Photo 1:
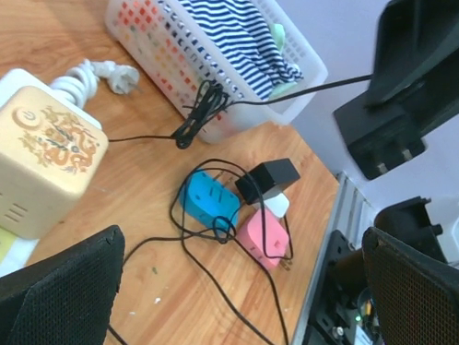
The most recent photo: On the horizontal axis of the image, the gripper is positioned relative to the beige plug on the right.
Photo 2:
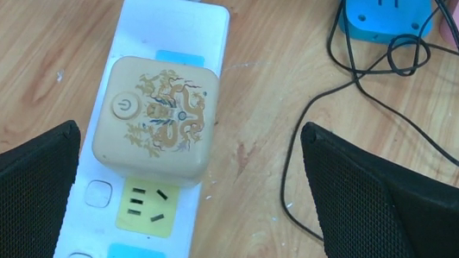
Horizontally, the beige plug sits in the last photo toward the left.
